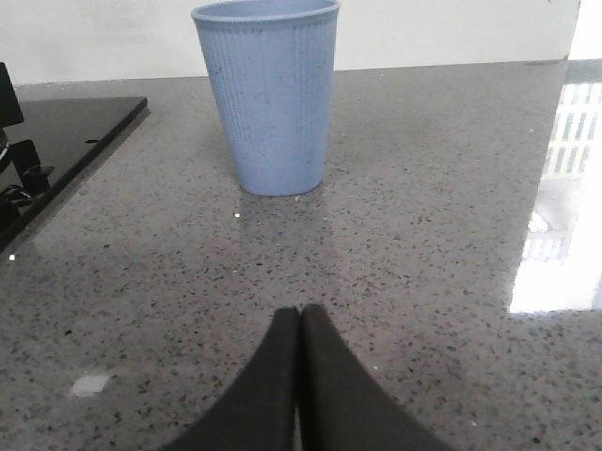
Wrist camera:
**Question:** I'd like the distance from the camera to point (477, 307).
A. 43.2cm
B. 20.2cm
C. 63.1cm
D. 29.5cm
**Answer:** B

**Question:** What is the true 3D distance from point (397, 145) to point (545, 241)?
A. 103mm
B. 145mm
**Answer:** B

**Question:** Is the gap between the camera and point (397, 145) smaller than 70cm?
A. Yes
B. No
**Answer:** A

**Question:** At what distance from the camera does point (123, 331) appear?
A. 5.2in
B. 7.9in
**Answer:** B

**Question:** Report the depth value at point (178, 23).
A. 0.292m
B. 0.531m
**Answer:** B

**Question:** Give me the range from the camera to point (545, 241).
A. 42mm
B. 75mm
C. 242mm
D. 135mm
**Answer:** C

